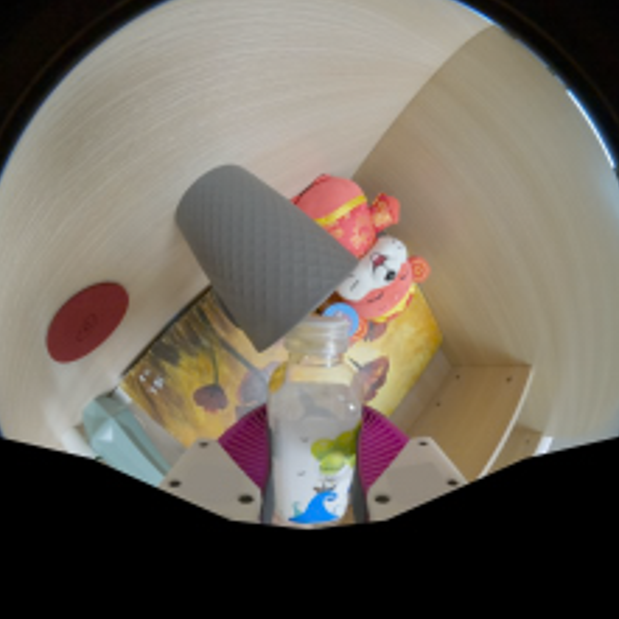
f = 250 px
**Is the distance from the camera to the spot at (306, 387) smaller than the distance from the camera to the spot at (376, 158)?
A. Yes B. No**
A

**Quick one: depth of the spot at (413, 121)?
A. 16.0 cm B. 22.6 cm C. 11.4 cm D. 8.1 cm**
B

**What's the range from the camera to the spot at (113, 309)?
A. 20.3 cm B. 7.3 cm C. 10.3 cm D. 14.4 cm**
D

